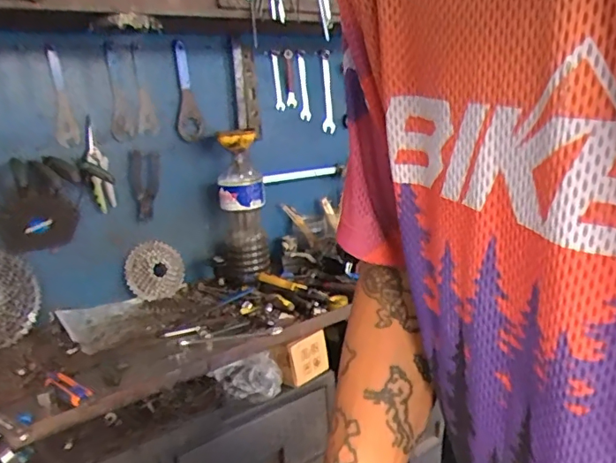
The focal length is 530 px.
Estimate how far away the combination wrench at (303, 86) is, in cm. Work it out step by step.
Edges: (302, 51), (305, 121)
Real size parallel to the image plane: about 18.6 cm
Size in the image = sqrt((305 - 302)^2 + (121 - 51)^2) = 70 px
Depth = focal length * real size / size in the image = 530 * 18.6 / 70 = 140.8 cm
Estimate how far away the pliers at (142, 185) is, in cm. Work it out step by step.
Edges: (139, 150), (139, 221)
Real size parallel to the image plane: about 15.6 cm
Size in the image = 221 - 150 = 71 px
Depth = focal length * real size / size in the image = 530 * 15.6 / 71 = 116.5 cm
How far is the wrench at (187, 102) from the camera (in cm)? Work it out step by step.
Edges: (181, 41), (184, 141)
Real size parallel to the image plane: about 22.6 cm
Size in the image = sqrt((184 - 181)^2 + (141 - 41)^2) = 100 px
Depth = focal length * real size / size in the image = 530 * 22.6 / 100 = 119.8 cm
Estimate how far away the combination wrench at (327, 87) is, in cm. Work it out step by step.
Edges: (326, 50), (329, 134)
Real size parallel to the image plane: about 23.1 cm
Size in the image = sqrt((329 - 326)^2 + (134 - 50)^2) = 84 px
Depth = focal length * real size / size in the image = 530 * 23.1 / 84 = 145.8 cm
